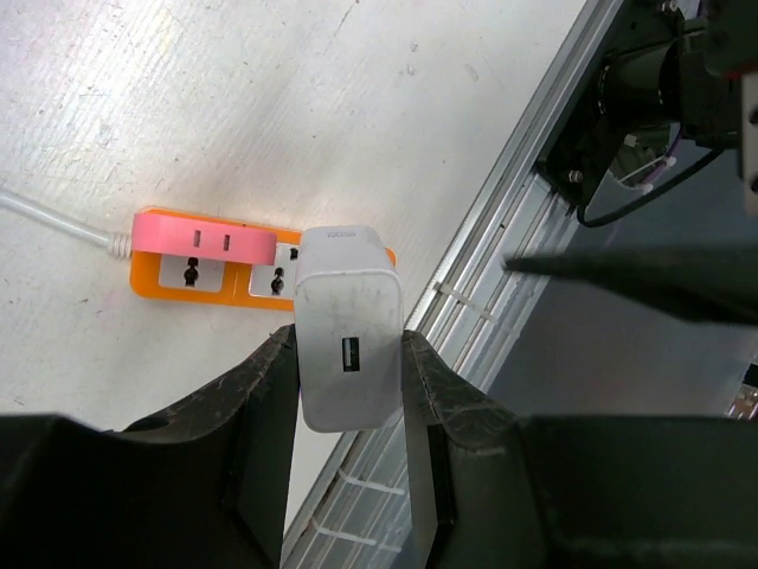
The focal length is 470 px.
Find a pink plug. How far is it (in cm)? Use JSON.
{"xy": [203, 235], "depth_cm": 20.5}
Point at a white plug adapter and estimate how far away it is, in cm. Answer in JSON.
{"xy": [346, 338], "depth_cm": 13.8}
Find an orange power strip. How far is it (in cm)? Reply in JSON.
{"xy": [160, 286], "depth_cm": 25.3}
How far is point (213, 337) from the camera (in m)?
0.30
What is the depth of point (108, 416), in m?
0.28
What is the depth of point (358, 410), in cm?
14.5
